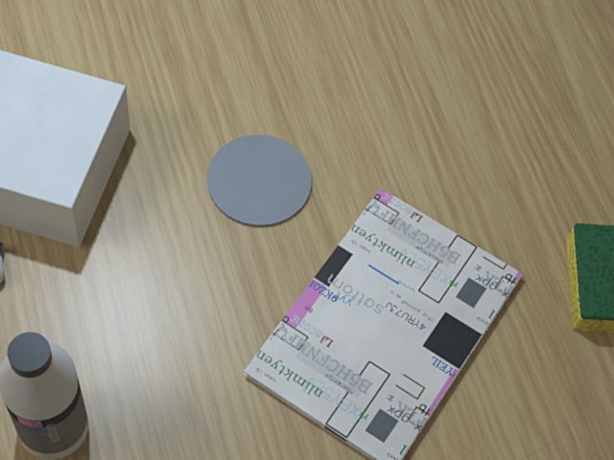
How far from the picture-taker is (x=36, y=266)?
1.08 metres

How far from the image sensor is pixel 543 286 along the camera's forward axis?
3.623 feet

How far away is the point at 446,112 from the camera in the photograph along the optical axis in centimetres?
118.4

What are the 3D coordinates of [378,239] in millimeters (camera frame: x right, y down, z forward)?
(64, 8, 1104)

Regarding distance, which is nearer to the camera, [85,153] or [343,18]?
[85,153]

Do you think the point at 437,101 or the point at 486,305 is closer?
the point at 486,305

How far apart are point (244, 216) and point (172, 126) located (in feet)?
0.39

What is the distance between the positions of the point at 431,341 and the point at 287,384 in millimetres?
131

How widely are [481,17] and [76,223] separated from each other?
1.528ft

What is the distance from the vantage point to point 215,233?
3.626ft

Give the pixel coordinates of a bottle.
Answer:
(43,397)

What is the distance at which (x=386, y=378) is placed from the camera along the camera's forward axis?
1042mm

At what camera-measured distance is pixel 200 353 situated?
1.05 metres

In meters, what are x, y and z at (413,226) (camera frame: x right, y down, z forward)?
(0.096, -0.003, 1.113)

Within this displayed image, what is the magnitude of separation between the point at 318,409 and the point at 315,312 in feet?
0.29

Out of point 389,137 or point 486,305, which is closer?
point 486,305

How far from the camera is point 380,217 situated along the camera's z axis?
1115mm

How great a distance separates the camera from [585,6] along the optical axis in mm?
1258
